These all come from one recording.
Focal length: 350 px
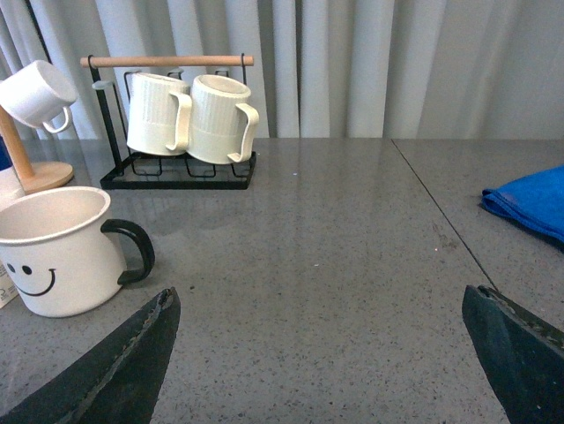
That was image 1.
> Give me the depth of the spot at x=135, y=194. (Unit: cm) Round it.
52 cm
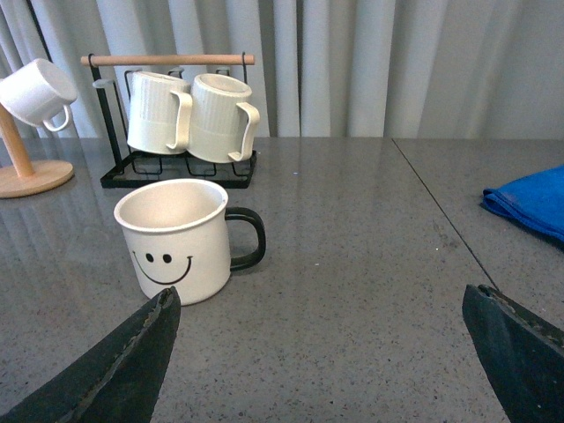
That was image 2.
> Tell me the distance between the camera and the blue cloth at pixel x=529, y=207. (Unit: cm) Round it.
43 cm
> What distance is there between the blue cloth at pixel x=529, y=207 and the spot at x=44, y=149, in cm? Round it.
84 cm
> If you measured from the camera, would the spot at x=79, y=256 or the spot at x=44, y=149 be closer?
the spot at x=79, y=256
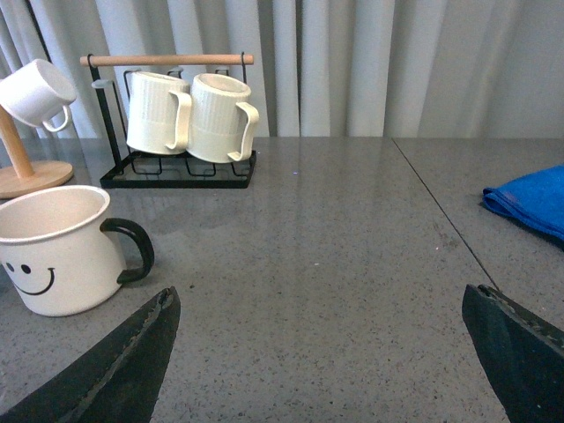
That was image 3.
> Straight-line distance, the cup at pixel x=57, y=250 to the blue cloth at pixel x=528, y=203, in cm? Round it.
51 cm
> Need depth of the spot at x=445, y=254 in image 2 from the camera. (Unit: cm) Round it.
38 cm
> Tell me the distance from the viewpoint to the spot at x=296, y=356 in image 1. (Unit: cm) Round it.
27 cm
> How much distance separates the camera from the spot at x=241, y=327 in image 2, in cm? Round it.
30 cm
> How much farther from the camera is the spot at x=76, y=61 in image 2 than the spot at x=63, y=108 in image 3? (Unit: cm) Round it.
18 cm
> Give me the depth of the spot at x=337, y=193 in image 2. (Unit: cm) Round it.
51 cm
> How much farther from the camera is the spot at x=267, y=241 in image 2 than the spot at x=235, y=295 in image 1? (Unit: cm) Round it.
8 cm
